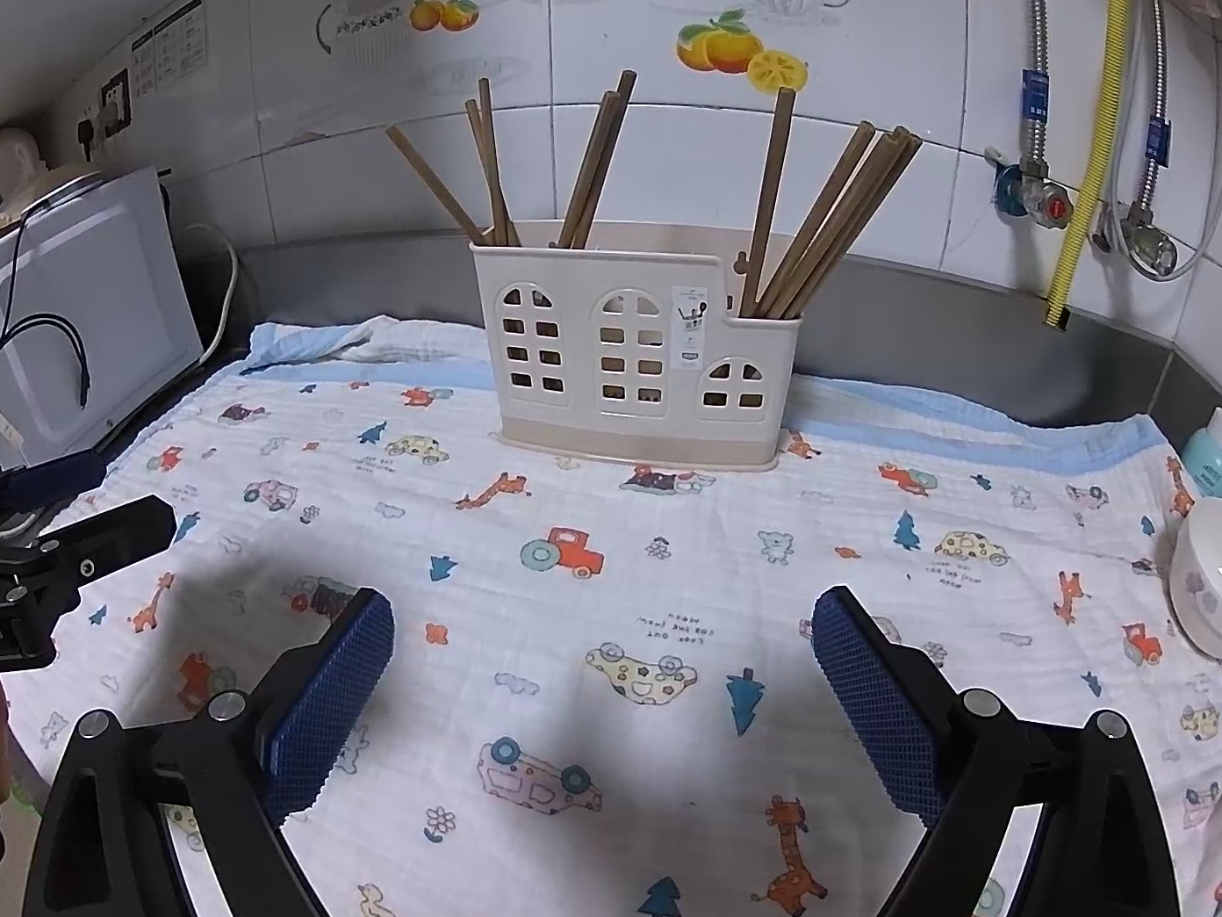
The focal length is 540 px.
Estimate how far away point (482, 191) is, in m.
0.42
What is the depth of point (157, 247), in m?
0.41
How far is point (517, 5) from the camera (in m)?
0.32
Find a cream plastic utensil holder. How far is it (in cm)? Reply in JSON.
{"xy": [622, 351], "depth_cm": 31.0}
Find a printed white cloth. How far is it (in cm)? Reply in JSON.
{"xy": [593, 755], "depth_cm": 19.9}
